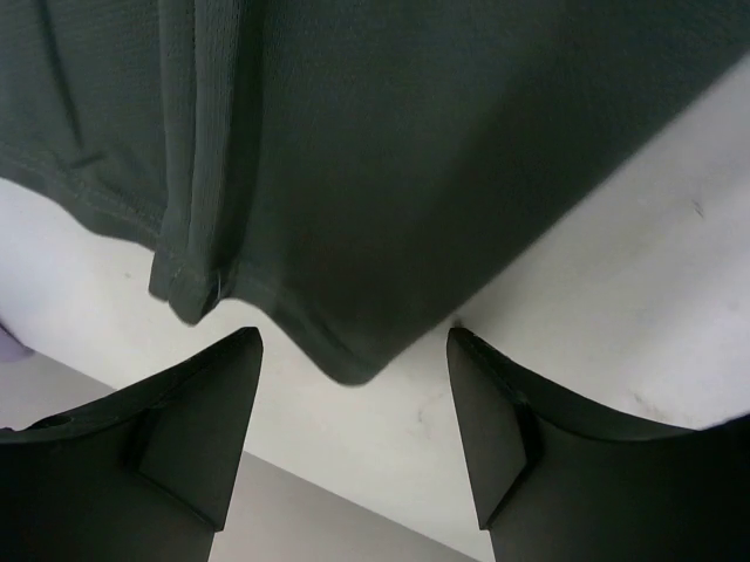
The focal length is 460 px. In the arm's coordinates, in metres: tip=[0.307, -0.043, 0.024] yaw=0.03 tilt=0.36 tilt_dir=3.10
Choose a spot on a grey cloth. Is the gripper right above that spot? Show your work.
Grey cloth: at (336, 164)
Spot straight below the gripper: (362, 316)
Offset right in the image ≈ -0.005 m
Offset up in the image ≈ 0.059 m
Image right, in the arm's axes = (cos(yaw), sin(yaw)) = (cos(0.03), sin(0.03)) = (1.000, 0.030)
Image up, in the arm's axes = (-sin(yaw), cos(yaw)) = (-0.030, 1.000)
Move = offset right × image right + offset up × image up = -0.005 × (1.000, 0.030) + 0.059 × (-0.030, 1.000) = (-0.007, 0.059) m
Goal = tip + move = (0.307, -0.043) + (-0.007, 0.059) = (0.300, 0.016) m
Length of the move = √((-0.007)² + 0.059²) = 0.059 m
Lined up (within 0.02 m)? 0.059 ≥ 0.02, so no
